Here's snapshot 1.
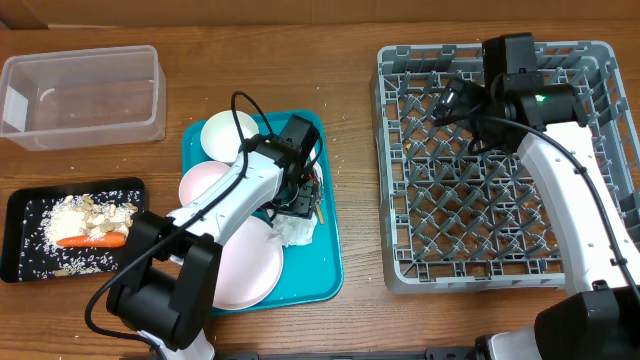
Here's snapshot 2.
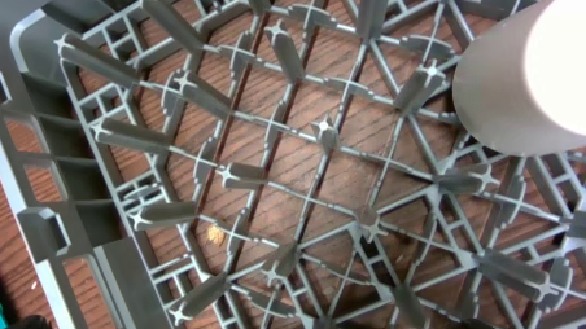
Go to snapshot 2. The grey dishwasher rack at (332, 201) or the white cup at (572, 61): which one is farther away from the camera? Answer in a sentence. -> Looking at the grey dishwasher rack at (332, 201) and the white cup at (572, 61), the one further back is the grey dishwasher rack.
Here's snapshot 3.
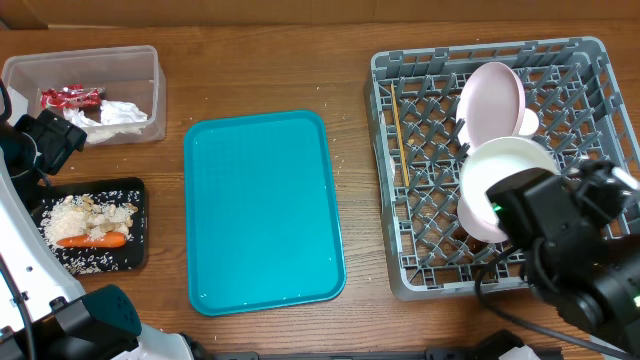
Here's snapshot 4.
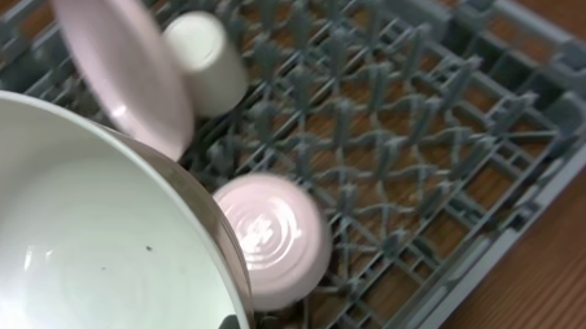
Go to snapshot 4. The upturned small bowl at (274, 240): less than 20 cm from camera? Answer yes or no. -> No
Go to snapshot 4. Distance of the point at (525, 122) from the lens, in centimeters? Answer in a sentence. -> From where the picture was taken, the point at (525, 122) is about 44.5 cm away.
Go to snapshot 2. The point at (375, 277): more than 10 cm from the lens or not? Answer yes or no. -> Yes
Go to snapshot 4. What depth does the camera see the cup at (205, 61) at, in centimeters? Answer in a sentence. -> Seen from the camera, the cup at (205, 61) lies at a depth of 36.6 cm.
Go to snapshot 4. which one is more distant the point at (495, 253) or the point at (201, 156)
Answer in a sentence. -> Depth comparison of the point at (495, 253) and the point at (201, 156): the farther is the point at (201, 156).
